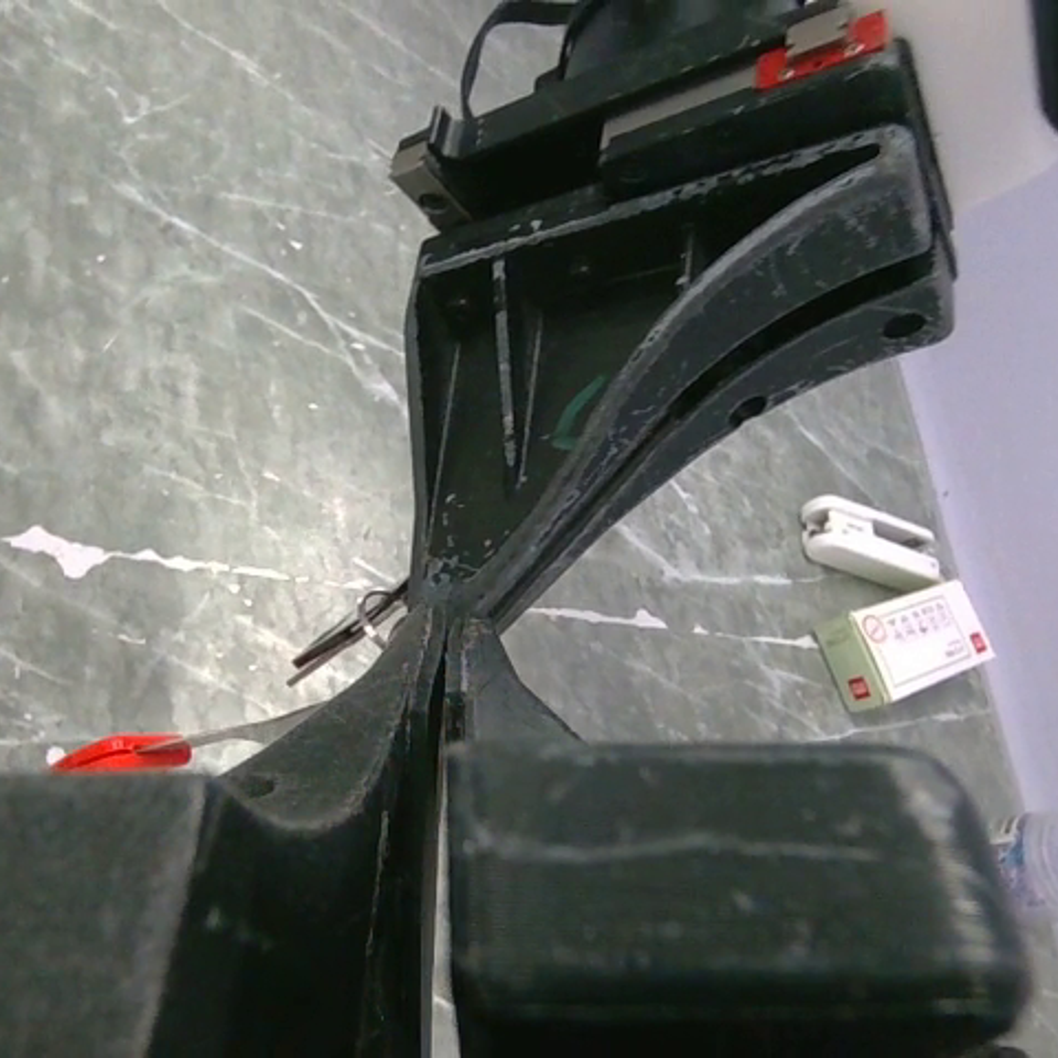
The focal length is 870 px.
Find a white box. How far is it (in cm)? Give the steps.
Pixel: (898, 649)
Edge pixels: (887, 602), (923, 687)
Span in the image = sqrt((923 - 887)^2 + (687 - 602)^2) = 92 px
True span ≈ 5.3 cm
Distance = focal length * true span / span in the image = 870 * 5.3 / 92 = 50.1 cm
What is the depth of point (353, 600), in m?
0.403
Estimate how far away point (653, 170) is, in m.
0.153
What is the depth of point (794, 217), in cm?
13.8
